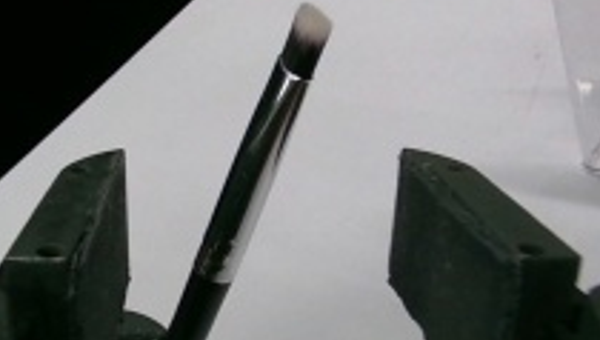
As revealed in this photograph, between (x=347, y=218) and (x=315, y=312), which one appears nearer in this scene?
(x=315, y=312)

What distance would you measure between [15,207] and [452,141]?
311 millimetres

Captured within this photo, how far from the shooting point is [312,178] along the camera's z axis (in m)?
0.339

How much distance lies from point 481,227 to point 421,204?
0.015 m

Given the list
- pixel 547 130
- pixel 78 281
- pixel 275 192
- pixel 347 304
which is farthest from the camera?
pixel 275 192

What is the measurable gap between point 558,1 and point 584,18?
0.033 feet

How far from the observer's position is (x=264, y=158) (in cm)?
9.5

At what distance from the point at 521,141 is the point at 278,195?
0.122 m

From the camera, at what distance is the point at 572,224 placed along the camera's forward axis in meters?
0.259

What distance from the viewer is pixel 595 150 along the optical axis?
0.265 m

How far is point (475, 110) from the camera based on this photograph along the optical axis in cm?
33.0

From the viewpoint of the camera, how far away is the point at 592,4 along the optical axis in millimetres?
218

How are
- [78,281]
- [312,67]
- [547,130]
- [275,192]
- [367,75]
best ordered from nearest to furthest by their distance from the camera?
[78,281]
[312,67]
[547,130]
[275,192]
[367,75]

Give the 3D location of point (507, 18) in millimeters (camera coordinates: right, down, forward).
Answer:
(118, -88, 378)

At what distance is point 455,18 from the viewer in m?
0.398

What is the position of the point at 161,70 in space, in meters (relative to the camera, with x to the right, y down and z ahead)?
(-0.118, -0.085, 0.515)

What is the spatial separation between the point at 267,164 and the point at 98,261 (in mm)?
30

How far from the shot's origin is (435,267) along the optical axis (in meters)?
0.093

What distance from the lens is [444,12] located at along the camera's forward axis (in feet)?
1.340

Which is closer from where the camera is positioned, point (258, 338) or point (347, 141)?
point (258, 338)

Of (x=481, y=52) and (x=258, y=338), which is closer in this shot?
(x=258, y=338)

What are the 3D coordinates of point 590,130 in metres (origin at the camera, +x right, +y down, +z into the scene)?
(0.111, -0.016, 0.260)

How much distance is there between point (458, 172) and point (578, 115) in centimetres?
18.1
